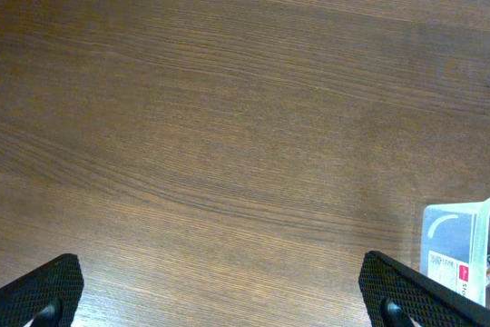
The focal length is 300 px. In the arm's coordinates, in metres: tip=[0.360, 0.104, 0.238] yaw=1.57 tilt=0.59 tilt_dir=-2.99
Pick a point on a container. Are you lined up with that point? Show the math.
Container: at (456, 222)
Spot straight below the gripper: (242, 220)
Gap right in the picture ≈ 0.235 m
Gap up in the picture ≈ 0.002 m
Picture right, in the arm's axes = (cos(yaw), sin(yaw)) = (cos(1.57), sin(1.57)) = (0.001, 1.000)
Picture up, in the arm's axes = (-sin(yaw), cos(yaw)) = (-1.000, 0.001)
Move = gap right × picture right + gap up × picture up = 0.235 × (0.001, 1.000) + 0.002 × (-1.000, 0.001) = (-0.002, 0.235) m
Goal = tip + move = (0.360, 0.104) + (-0.002, 0.235) = (0.358, 0.339) m
Distance to move = √((-0.002)² + 0.235²) = 0.235 m
Lined up (within 0.02 m)? 0.235 ≥ 0.02, so no
